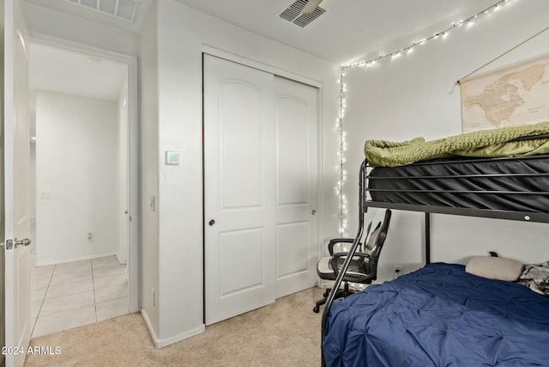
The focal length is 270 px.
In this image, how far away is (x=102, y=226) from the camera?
14.7 ft

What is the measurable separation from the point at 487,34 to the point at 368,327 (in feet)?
7.89

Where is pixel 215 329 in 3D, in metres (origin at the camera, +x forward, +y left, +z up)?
(2.26, 0.49, -1.22)

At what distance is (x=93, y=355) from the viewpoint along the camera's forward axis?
193 centimetres

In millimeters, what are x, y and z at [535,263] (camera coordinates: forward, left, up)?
(1910, -1848, -564)

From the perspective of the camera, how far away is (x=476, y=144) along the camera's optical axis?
118cm

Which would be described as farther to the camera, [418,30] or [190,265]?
[418,30]

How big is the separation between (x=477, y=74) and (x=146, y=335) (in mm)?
3412

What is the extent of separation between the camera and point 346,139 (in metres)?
3.23

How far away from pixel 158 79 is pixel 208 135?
559mm

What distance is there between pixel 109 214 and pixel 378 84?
14.9 feet

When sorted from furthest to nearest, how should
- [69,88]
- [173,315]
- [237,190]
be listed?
1. [69,88]
2. [237,190]
3. [173,315]

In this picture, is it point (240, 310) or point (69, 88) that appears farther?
point (69, 88)

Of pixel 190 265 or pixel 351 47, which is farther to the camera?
pixel 351 47

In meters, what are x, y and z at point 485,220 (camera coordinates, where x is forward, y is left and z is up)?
(2.14, -1.67, -0.29)

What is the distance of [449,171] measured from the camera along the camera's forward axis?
1.30 m

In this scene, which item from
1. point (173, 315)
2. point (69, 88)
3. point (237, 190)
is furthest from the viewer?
point (69, 88)

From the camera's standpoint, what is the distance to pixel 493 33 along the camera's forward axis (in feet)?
6.94

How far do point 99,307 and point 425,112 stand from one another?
370 centimetres

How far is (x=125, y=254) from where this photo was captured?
4055 millimetres

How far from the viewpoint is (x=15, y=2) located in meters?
1.56

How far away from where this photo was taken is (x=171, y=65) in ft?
6.84

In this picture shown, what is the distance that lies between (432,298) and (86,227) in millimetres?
4851
